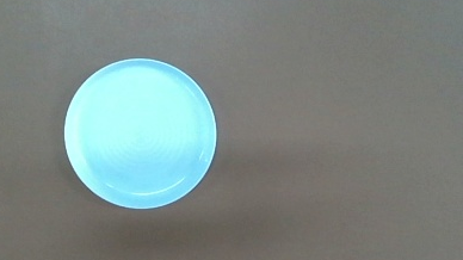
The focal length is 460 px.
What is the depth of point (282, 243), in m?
0.626
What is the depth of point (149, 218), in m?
0.609
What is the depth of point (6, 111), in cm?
56.9
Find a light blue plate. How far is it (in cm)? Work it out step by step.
Pixel: (141, 124)
Endpoints: (65, 133), (215, 133)
Size in pixels = 215 - 65 = 150 px
Physical size ≈ 18.4 cm
Distance = focal length * physical size / size in pixels = 460 * 18.4 / 150 = 56.4 cm
